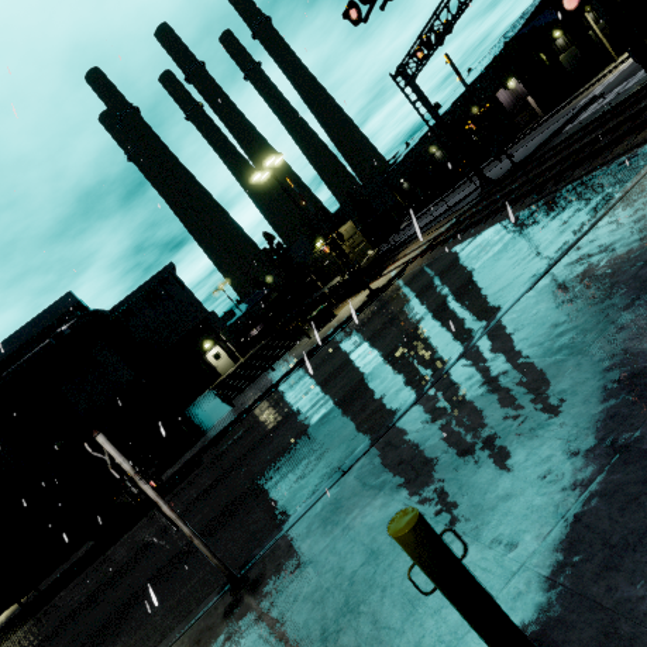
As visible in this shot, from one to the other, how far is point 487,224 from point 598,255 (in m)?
12.1

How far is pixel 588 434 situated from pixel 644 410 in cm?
45

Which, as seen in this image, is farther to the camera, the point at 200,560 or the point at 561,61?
the point at 561,61

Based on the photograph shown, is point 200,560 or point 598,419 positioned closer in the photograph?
point 598,419

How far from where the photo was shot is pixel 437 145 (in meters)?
63.7

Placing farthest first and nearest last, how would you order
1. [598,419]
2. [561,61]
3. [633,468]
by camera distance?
[561,61] → [598,419] → [633,468]

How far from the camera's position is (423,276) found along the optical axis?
769 inches

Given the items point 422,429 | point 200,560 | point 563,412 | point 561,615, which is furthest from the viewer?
point 200,560

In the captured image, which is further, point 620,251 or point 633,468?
point 620,251

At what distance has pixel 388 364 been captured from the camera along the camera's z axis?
1155cm

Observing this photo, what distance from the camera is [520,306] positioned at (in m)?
7.81

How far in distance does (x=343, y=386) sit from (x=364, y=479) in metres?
6.71

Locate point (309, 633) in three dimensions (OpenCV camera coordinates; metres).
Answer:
(-0.14, 2.99, 4.05)

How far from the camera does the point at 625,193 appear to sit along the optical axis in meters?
9.13

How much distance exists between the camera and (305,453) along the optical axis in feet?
32.7

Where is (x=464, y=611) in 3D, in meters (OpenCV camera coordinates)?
(0.78, 1.60, 2.41)

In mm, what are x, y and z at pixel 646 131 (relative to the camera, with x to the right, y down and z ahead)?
(8421, -4924, 13117)

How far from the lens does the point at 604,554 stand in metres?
2.89

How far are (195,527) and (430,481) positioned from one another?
26.9ft

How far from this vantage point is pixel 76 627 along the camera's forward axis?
10.5 metres

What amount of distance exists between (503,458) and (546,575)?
152cm

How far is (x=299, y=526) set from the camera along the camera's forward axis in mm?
6226

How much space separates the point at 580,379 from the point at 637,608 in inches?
105
